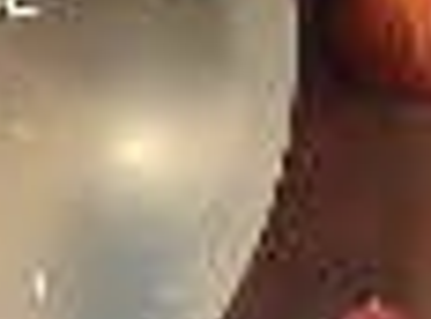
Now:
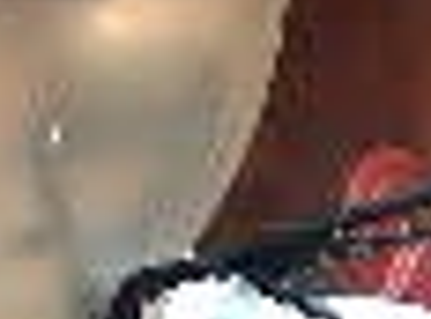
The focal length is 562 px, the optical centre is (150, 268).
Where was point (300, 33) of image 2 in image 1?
[304, 186]
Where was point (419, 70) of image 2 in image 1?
[417, 230]
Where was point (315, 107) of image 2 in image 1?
[311, 259]
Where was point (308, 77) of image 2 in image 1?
[306, 229]
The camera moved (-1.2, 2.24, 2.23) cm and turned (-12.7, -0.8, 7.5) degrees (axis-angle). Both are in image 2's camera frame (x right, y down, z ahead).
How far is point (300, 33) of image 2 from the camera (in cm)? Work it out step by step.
In image 1: (304, 186)
Lens distortion: too large to triangulate
Depth by eye ≈ 177.0 cm
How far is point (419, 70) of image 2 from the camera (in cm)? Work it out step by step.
In image 1: (417, 230)
Lens distortion: too large to triangulate
Depth by eye ≈ 243.5 cm
